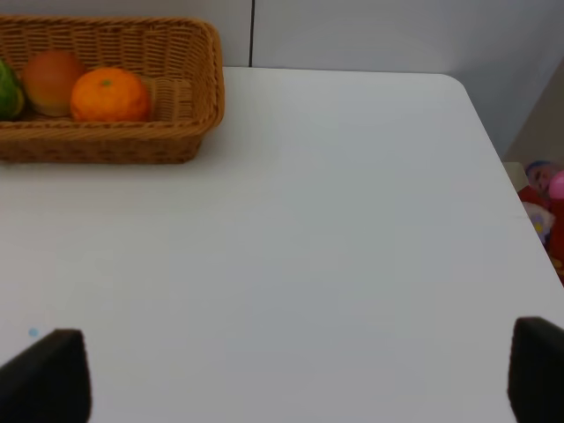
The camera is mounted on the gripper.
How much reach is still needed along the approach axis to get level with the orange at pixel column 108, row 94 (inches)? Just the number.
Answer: 16.0
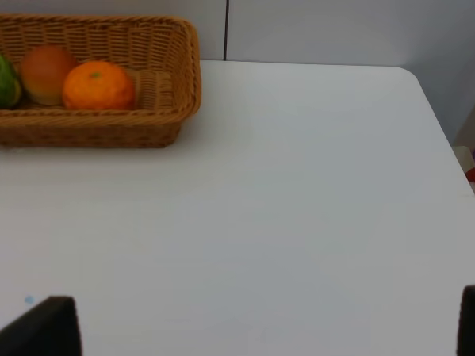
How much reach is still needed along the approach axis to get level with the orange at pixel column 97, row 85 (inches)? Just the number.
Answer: 16.0
